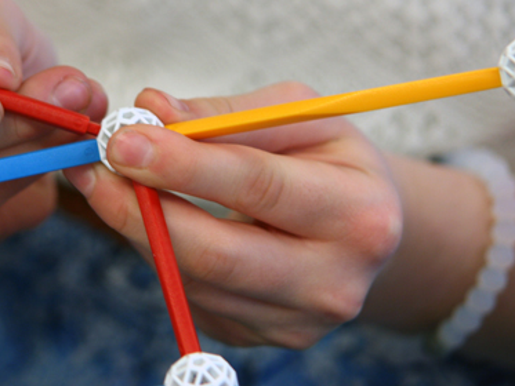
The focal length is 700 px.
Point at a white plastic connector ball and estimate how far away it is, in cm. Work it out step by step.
Pixel: (120, 123)
Endpoints: (98, 145), (145, 109)
Apparent size = √((145 − 98)² + (145 − 109)²) = 59 px
Physical size ≈ 1.5 cm
Distance from the camera = focal length × physical size / apparent size = 700 × 1.5 / 59 = 17.8 cm
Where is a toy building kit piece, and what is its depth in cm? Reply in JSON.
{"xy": [2, 95], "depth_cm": 18.0}
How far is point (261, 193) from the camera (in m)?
0.174
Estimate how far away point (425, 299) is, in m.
0.250
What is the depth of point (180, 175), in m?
0.167
